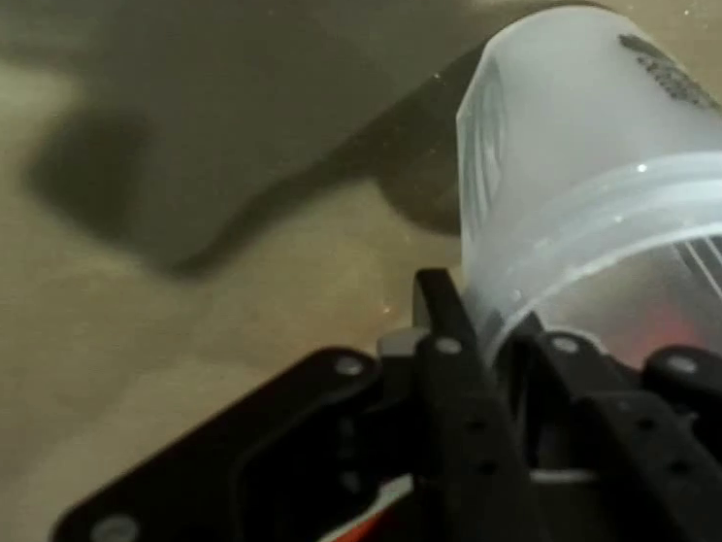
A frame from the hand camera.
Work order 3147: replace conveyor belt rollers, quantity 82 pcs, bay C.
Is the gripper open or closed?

Mostly closed, gripping a container's rim

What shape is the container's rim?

Round

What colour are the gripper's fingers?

Black

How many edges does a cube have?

12

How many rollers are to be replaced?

82 pcs

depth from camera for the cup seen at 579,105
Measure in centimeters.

~17 cm

